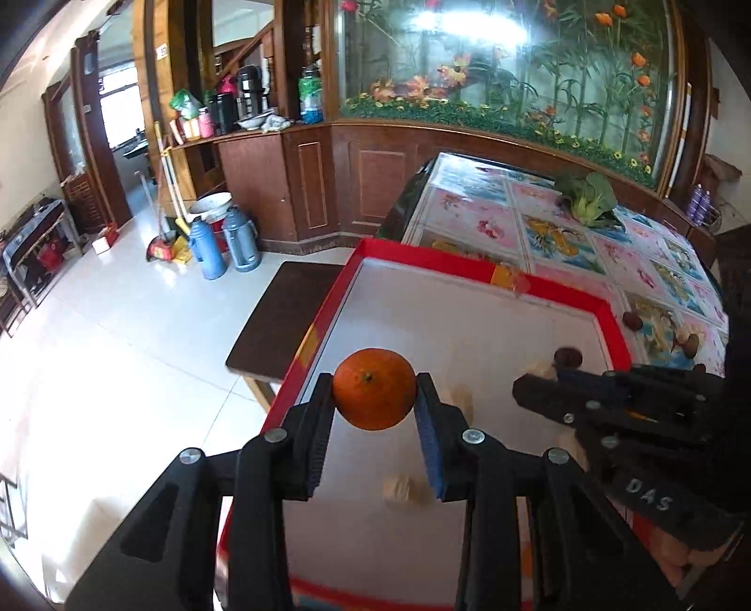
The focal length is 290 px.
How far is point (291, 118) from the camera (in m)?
1.147
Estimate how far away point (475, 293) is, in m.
0.250
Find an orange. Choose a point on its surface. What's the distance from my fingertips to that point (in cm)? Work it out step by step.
Where the fingertips would meet: at (371, 385), depth ≈ 13.1 cm
Orange: at (374, 387), depth ≈ 9.8 cm
Ahead = object depth - fingertip depth = 9.8 - 13.1 = -3.3 cm
Right of the fingertips ≈ 0.1 cm
Down from the fingertips ≈ -0.8 cm
Straight-line distance = sqrt(ahead^2 + right^2 + down^2) = sqrt((-3.3)^2 + 0.1^2 + (-0.8)^2) = 3.4 cm
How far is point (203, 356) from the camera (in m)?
1.103
